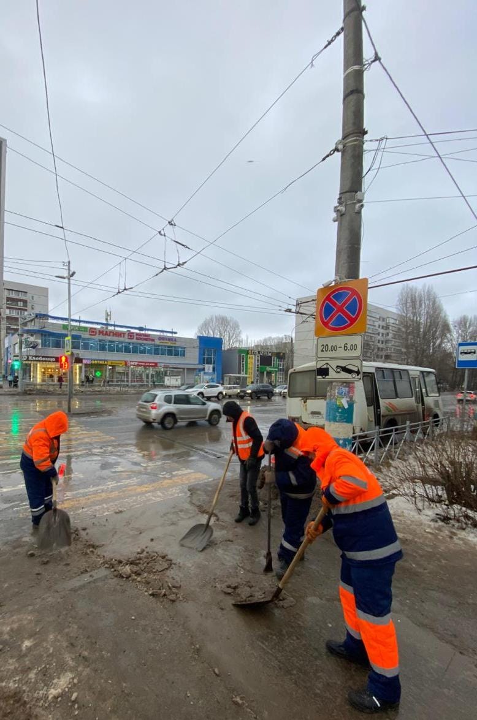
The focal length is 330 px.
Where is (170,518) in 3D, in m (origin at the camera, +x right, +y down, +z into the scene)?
(-0.97, 2.27, 4.73)

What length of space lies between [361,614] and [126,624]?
179 cm

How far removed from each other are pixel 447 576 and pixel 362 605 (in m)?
1.95

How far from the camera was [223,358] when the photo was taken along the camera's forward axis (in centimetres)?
6297

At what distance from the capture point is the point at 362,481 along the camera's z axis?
2104 mm

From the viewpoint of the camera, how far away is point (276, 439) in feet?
10.8

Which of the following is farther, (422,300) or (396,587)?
(422,300)

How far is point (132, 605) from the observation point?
2.82 meters

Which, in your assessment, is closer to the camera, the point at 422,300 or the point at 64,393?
the point at 64,393

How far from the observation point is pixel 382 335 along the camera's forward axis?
251 feet

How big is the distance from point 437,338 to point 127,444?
57.4 meters

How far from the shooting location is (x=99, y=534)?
421cm

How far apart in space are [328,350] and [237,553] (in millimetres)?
2849

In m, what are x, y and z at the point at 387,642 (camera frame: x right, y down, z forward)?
(0.89, 1.69, 1.98)

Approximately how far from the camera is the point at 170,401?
44.8 feet

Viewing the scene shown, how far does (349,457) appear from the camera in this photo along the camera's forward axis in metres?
2.29

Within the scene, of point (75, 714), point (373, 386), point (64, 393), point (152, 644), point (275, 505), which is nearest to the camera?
point (75, 714)

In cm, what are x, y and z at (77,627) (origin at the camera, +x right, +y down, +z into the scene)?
(-124, 206, 254)

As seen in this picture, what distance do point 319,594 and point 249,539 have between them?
1228 mm

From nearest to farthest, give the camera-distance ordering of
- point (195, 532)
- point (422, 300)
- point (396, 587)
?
point (396, 587), point (195, 532), point (422, 300)

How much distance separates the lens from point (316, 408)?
8922 mm

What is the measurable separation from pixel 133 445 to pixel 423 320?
185 feet

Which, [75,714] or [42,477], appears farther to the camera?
[42,477]
